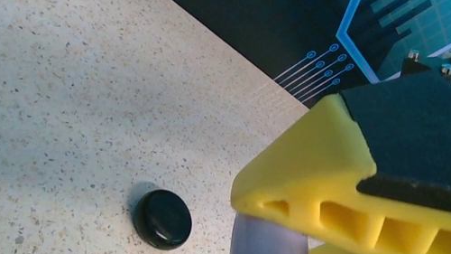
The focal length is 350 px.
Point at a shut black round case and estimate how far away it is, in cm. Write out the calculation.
Position in the image: (162, 219)
Endpoints: (144, 195), (181, 244)
Span in the image = sqrt((181 - 144)**2 + (244 - 195)**2) = 61 px
Real span ~ 4.7 cm
Depth = focal length * real span / span in the image = 350 * 4.7 / 61 = 27.0 cm
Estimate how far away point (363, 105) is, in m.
0.090
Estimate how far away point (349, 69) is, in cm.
70.1
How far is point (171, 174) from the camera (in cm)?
32.6
